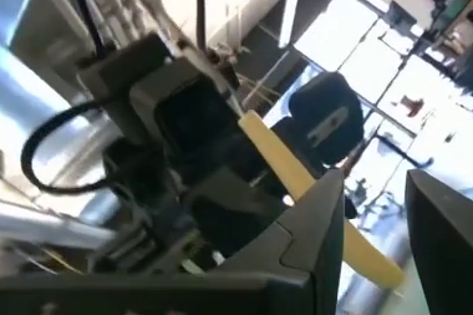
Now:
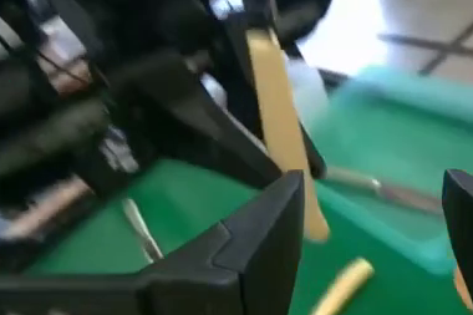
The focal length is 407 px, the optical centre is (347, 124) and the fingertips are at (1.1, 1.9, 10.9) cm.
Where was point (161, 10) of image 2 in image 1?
[213, 147]
